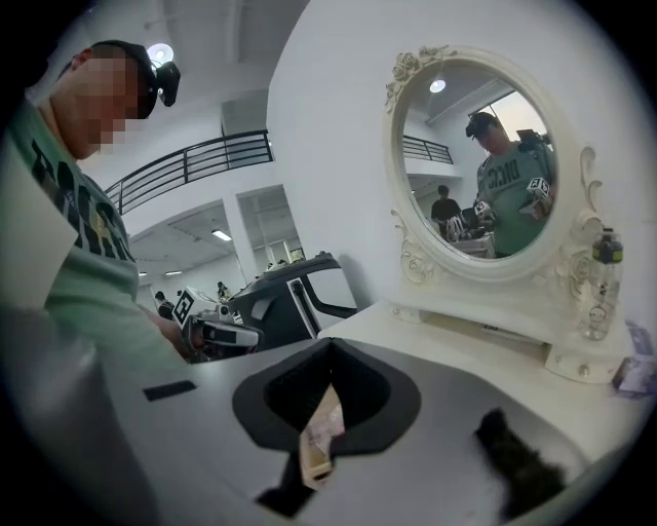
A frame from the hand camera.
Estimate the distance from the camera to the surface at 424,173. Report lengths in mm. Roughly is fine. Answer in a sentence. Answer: Its depth is about 427 mm.
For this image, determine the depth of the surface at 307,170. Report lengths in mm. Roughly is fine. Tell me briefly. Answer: Close to 1261 mm.
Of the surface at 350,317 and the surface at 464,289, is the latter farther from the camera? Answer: No
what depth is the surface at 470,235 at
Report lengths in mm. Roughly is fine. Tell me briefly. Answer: 365 mm from the camera.
